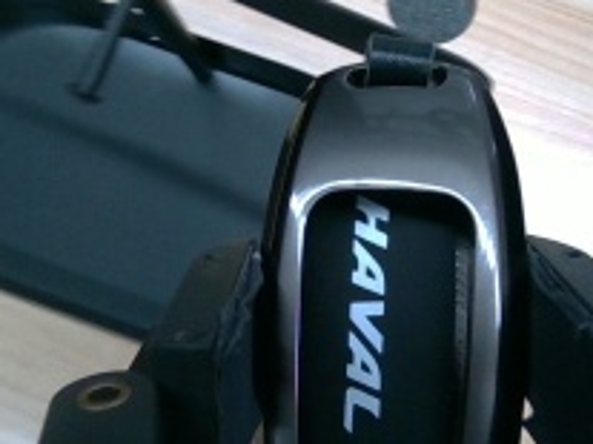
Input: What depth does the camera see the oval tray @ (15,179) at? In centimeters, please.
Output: 34.7 centimeters
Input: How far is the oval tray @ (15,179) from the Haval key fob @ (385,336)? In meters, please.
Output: 0.314 meters
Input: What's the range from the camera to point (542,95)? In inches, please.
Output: 13.2 inches
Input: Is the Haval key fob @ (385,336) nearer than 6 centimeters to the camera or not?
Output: Nope
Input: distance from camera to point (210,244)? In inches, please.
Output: 13.3 inches
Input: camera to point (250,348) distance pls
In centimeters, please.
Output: 8.1 centimeters
